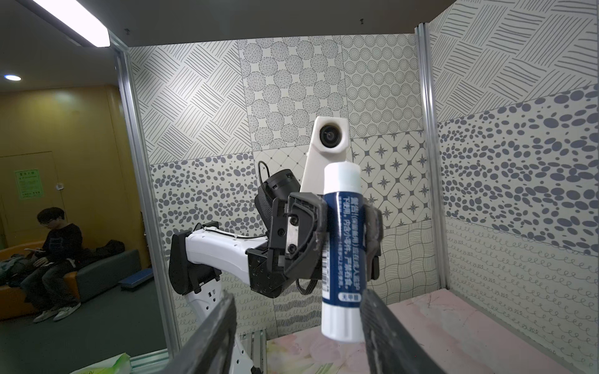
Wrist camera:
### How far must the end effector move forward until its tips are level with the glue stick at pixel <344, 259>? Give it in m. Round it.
Roughly 0.02 m.

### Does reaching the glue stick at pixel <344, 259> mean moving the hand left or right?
That's right.

